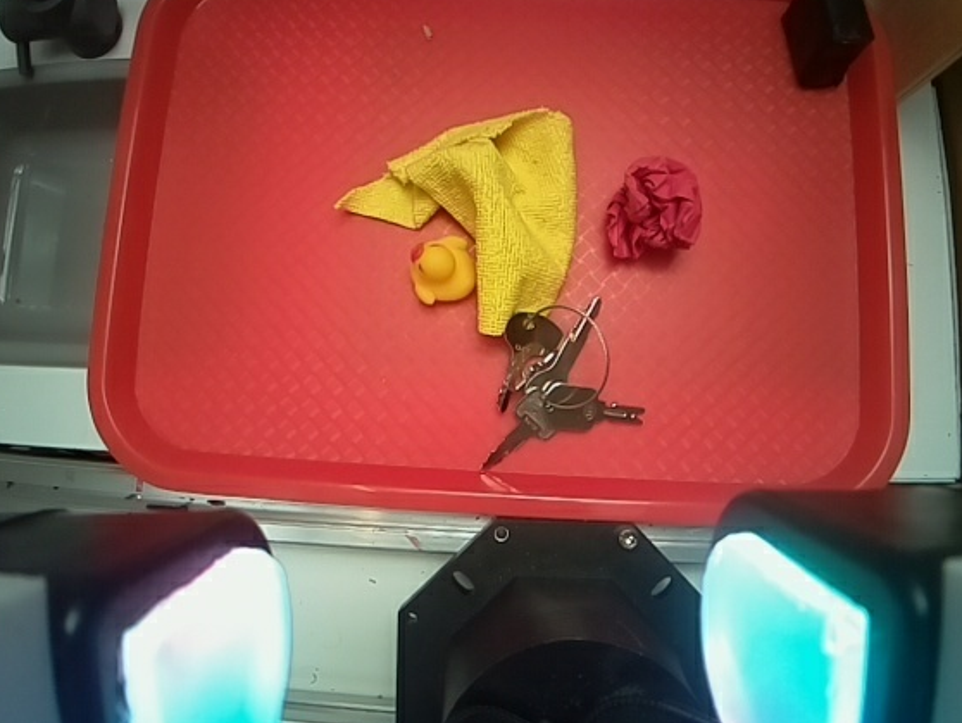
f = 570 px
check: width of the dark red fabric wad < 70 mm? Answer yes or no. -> yes
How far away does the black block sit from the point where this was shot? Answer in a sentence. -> In camera coordinates, the black block has a depth of 267 mm.
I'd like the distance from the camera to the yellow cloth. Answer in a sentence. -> In camera coordinates, the yellow cloth has a depth of 257 mm.
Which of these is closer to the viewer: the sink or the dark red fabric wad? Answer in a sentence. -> Comparing the sink and the dark red fabric wad, the smaller distance from the camera belongs to the dark red fabric wad.
